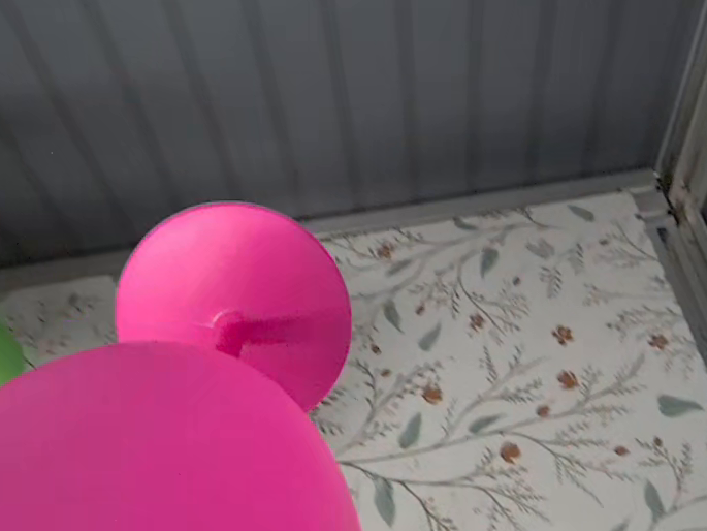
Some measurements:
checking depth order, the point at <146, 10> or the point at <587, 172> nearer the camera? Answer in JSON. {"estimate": "point at <146, 10>"}
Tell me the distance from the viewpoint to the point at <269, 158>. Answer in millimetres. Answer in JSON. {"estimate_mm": 642}
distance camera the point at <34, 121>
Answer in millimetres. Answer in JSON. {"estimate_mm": 595}
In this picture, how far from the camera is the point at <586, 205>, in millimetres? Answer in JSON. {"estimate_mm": 638}
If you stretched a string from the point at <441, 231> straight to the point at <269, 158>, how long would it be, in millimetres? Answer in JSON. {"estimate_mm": 168}
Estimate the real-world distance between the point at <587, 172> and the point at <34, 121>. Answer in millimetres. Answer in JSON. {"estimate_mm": 502}
